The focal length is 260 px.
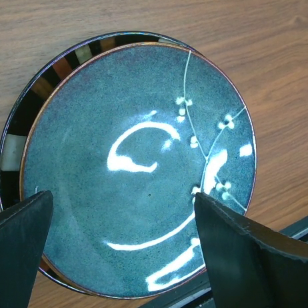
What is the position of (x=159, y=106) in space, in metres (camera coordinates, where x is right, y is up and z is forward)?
(0.004, 0.040, 0.221)

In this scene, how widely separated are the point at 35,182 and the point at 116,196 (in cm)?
6.9

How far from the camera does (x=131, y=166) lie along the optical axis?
22.0 centimetres

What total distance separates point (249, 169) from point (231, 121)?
5.1 cm

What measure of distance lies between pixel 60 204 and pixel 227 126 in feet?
0.536

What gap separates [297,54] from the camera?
315 mm

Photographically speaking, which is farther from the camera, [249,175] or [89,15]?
[249,175]

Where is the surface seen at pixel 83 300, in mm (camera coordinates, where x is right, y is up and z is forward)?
(-66, -138, 239)

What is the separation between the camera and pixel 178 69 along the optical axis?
0.696 feet

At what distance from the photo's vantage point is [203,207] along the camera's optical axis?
12.9cm

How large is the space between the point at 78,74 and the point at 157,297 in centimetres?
24.0

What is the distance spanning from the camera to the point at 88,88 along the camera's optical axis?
0.595ft

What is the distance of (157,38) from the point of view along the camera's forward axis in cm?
20.2

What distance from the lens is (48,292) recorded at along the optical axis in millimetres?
222

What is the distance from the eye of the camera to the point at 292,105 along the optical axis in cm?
32.5

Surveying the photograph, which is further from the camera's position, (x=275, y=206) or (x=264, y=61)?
(x=275, y=206)

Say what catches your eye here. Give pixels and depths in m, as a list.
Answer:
- dark-rimmed plate (140,165): 0.224 m

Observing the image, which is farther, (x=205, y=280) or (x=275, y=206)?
(x=275, y=206)
